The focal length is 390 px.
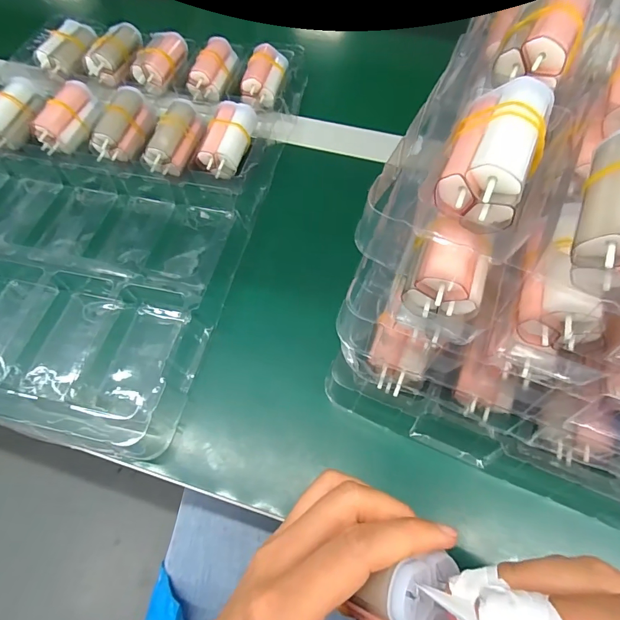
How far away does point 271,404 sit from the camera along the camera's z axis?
0.248 meters

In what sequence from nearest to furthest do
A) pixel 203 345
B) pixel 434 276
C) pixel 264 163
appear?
1. pixel 434 276
2. pixel 203 345
3. pixel 264 163

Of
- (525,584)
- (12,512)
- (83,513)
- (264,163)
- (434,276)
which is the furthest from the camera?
(83,513)

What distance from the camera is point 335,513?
0.170 meters

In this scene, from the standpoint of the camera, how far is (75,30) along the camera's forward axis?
1.313 feet

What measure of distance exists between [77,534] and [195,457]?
34.95 inches

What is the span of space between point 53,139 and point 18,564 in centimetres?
88.5

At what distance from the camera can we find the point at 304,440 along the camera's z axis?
0.784 feet

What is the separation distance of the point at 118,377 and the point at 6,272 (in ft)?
0.400

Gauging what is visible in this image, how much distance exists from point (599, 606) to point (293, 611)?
0.097m

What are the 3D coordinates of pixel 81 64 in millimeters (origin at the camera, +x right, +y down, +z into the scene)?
(-227, -244, 389)

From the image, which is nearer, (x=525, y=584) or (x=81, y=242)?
(x=525, y=584)

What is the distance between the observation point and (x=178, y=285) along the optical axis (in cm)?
28.5

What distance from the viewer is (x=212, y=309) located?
10.95 inches

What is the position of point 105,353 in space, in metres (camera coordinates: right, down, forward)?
(-0.137, 0.029, 0.263)

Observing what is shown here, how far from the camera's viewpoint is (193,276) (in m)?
0.289

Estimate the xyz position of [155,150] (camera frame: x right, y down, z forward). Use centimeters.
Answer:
(-12.6, -13.0, 31.9)

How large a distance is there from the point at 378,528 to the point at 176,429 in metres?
0.140

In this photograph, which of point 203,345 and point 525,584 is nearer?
point 525,584

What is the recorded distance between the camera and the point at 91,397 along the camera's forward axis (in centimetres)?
24.8

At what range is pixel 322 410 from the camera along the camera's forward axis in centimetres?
24.7

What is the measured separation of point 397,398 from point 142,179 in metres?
0.281

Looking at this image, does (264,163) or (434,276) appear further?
(264,163)
